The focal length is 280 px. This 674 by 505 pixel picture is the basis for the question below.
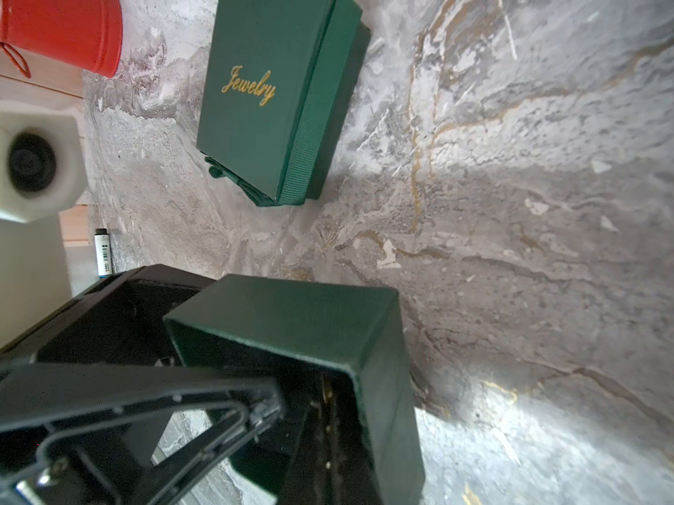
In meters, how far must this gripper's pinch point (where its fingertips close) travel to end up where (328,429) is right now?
0.018

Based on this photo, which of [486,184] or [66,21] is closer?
[486,184]

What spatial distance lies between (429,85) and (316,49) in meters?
0.050

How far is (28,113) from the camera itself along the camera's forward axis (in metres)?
0.083

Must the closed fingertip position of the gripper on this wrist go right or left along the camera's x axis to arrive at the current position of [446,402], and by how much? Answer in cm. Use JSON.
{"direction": "right", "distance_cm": 5.0}

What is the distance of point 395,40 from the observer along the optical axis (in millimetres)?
130

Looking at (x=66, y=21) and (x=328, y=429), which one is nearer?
(x=328, y=429)

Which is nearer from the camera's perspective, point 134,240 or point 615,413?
point 615,413

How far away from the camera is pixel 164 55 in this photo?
0.270 meters

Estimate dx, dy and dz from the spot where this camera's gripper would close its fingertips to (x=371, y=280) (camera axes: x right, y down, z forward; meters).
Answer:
(0.019, -0.036, 0.051)

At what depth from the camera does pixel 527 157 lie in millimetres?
104

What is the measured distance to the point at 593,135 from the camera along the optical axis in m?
0.093

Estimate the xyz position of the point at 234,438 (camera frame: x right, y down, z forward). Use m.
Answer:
(-0.032, 0.054, 0.088)

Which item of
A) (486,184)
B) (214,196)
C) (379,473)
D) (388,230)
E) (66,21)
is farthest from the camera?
(66,21)

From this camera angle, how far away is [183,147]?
25.8cm

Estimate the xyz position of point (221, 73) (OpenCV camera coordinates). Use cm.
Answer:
(-6.4, -9.3, 15.3)

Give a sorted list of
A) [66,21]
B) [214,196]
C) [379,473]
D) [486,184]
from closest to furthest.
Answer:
[379,473]
[486,184]
[214,196]
[66,21]

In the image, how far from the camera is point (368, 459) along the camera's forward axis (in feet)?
0.240

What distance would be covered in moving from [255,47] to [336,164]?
0.065 m

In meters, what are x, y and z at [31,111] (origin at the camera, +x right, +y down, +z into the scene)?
(-0.094, -0.040, 0.084)

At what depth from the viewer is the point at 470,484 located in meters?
0.123

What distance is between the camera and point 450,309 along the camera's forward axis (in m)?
0.124

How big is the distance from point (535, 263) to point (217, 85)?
174 mm

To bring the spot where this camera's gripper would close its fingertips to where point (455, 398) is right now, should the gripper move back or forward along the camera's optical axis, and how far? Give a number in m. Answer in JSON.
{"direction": "forward", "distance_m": 0.029}

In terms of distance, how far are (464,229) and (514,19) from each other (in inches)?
2.86

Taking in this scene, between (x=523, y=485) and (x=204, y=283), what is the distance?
156 millimetres

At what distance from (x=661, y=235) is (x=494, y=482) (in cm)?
10.3
